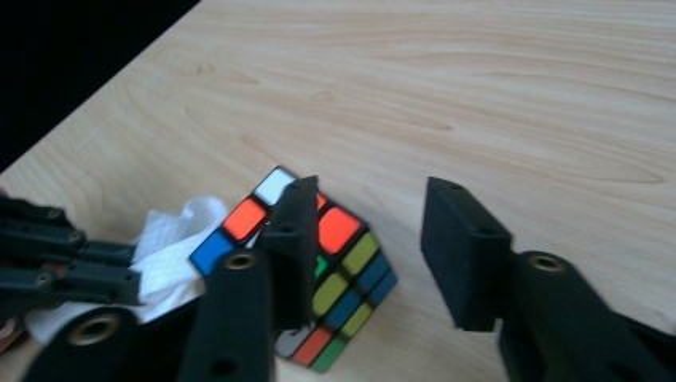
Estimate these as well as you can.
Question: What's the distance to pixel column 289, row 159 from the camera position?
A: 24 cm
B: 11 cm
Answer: A

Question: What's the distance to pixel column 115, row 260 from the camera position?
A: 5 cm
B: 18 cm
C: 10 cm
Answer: B

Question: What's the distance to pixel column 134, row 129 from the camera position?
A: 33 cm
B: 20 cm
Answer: A

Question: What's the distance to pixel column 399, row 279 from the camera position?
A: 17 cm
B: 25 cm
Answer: A

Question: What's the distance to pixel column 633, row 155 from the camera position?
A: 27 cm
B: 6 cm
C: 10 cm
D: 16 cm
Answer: D

